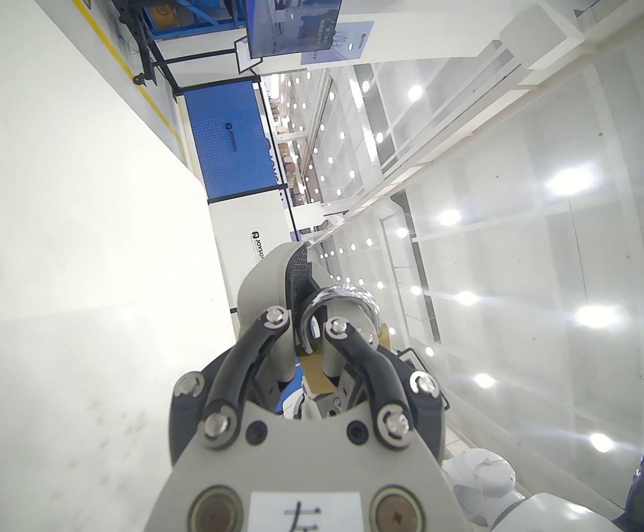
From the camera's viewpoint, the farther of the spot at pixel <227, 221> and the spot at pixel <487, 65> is the spot at pixel <487, 65>.
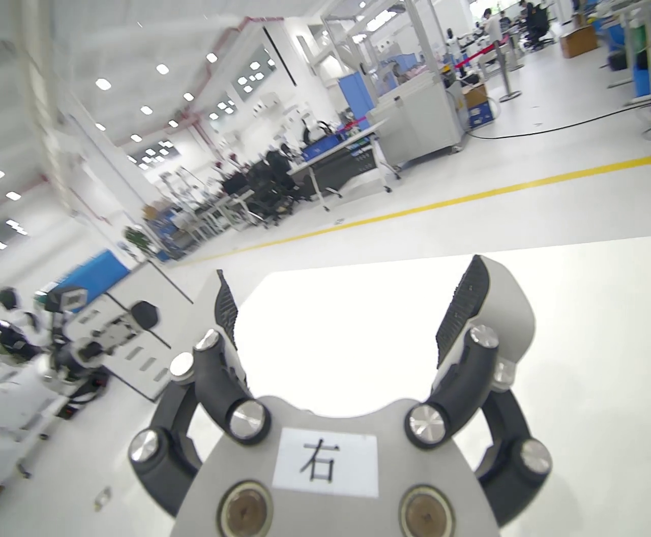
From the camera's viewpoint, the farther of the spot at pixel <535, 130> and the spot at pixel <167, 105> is the spot at pixel <167, 105>.
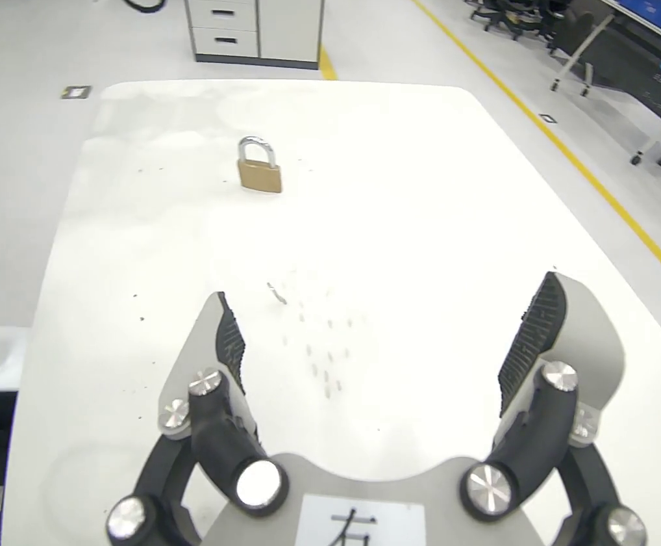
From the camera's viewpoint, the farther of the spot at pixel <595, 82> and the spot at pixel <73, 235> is the spot at pixel <595, 82>.
